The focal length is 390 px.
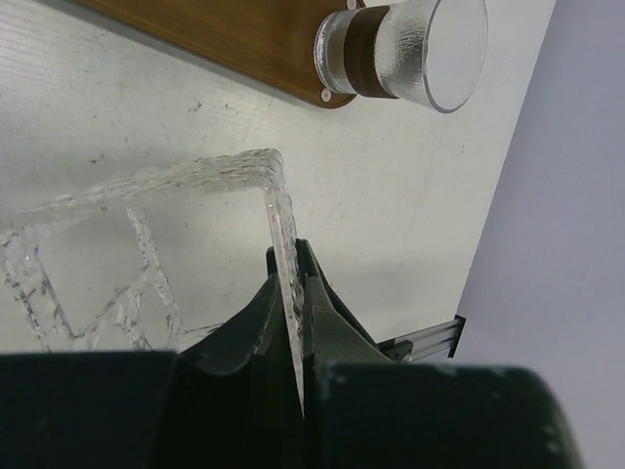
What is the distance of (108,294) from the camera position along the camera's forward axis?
28.4cm

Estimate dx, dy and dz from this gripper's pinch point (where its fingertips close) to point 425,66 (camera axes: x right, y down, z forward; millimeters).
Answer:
(78, -126, 92)

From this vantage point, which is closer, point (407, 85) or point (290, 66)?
point (407, 85)

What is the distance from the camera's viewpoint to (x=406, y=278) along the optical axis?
0.596 meters

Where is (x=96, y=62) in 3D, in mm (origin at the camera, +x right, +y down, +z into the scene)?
(-133, -109, 235)

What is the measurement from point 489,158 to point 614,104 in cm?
21.7

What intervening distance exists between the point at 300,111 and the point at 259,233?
119 millimetres

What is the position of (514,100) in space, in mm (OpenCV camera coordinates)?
(362, -246, 676)

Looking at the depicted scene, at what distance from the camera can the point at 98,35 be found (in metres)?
0.231

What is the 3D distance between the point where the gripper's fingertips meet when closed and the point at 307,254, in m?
0.029

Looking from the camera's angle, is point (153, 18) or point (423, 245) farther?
point (423, 245)

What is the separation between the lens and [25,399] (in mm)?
31

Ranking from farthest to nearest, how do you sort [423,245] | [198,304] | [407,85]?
[423,245] → [198,304] → [407,85]

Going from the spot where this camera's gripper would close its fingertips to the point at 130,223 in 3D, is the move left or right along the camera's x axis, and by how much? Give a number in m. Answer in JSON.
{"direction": "left", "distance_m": 0.126}

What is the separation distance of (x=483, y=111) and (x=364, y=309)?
1.205ft

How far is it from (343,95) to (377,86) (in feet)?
0.232

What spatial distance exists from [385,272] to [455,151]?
21.6 centimetres

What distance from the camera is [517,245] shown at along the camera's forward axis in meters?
0.743

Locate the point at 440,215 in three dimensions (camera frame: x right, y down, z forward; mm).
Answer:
(208, -37, 612)

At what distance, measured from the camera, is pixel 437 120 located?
52.1 cm

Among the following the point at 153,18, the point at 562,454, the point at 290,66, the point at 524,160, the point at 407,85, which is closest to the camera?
the point at 562,454

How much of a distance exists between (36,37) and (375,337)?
522 mm

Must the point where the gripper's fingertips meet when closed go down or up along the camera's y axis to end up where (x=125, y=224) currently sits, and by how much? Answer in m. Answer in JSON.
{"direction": "up", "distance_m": 0.028}

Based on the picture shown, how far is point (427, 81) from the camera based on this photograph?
9.70 inches

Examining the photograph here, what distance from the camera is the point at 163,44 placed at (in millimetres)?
257

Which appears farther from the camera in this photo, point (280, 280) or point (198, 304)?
point (198, 304)

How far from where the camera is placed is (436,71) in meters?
0.250
